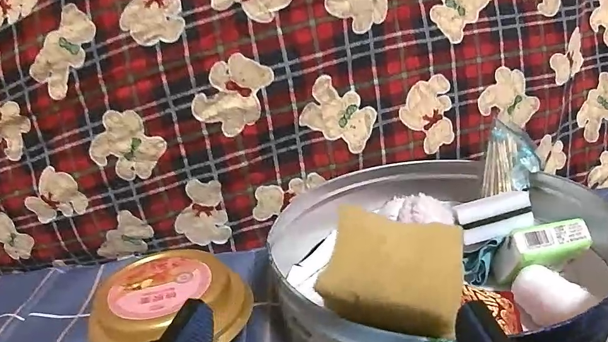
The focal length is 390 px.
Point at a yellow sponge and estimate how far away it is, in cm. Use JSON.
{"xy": [390, 275], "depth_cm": 14.9}
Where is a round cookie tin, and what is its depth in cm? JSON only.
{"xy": [140, 298], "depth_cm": 22.3}
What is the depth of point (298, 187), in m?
0.382
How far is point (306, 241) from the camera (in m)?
0.331
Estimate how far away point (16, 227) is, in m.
0.325
